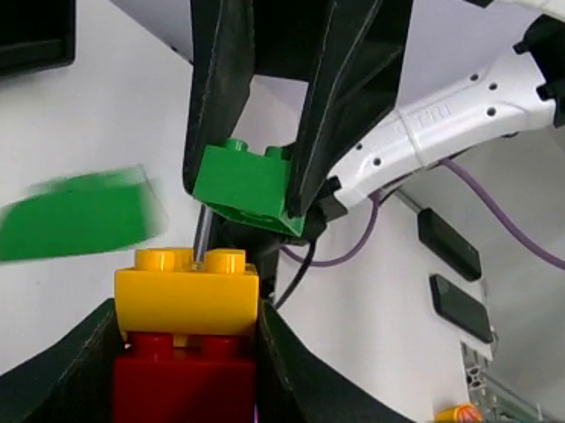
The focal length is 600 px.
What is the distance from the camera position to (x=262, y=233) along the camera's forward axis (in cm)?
62.3

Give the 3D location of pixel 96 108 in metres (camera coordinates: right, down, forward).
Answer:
(-0.195, -0.108, 0.614)

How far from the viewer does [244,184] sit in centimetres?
19.5

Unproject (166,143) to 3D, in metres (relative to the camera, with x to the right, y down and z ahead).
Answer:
(-0.131, -0.077, 0.669)

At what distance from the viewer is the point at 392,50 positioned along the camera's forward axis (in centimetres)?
22.3

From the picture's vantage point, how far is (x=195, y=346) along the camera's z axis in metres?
0.132

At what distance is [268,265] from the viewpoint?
68.4cm

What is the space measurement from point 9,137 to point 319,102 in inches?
16.14

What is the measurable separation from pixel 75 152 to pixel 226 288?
477 millimetres

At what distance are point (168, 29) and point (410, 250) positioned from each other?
506 millimetres

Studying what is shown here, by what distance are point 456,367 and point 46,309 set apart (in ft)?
2.164

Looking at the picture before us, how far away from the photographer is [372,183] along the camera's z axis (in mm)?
584

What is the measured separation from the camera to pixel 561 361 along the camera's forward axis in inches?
62.36

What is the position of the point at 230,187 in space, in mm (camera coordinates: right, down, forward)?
(-17, -8, 195)

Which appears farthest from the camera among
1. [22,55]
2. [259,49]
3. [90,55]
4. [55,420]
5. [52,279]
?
[90,55]

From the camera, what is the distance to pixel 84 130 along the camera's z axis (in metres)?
0.585

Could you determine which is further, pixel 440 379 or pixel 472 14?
pixel 440 379

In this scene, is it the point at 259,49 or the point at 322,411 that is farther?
the point at 259,49

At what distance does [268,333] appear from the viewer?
0.118 metres

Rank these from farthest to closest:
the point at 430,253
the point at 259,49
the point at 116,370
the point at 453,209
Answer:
the point at 453,209
the point at 430,253
the point at 259,49
the point at 116,370

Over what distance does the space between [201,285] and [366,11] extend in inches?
4.25

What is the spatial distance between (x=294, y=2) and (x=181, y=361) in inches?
5.95

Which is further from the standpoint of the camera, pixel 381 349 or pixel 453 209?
pixel 453 209
